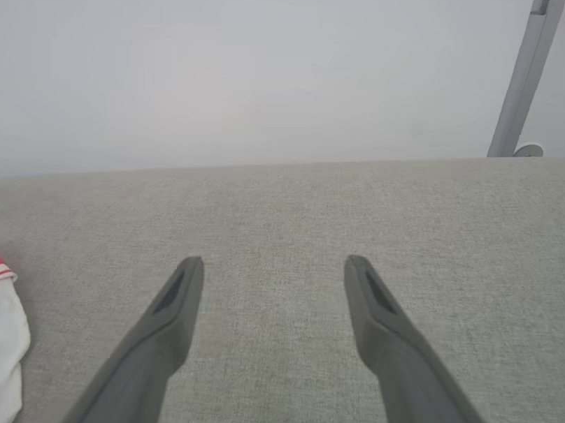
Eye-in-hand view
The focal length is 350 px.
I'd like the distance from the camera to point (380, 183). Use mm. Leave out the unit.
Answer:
323
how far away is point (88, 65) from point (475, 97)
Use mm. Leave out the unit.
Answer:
538
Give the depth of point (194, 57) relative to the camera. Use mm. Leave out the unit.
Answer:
456
